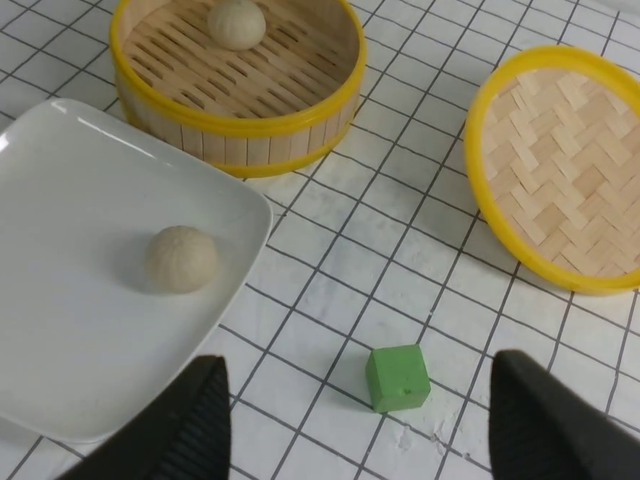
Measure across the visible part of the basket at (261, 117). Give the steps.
Physical size ≈ 20.9 cm
Edges: (114, 68), (364, 68)
Size in the image = 364 - 114 = 250 px
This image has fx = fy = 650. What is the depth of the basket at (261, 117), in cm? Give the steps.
Depth = focal length * physical size / size in the image = 650 * 20.9 / 250 = 54.3 cm
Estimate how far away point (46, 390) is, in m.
0.44
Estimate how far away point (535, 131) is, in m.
0.58
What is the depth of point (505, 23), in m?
0.75
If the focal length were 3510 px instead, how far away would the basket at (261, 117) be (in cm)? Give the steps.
Depth = focal length * physical size / size in the image = 3510 * 20.9 / 250 = 293.4 cm
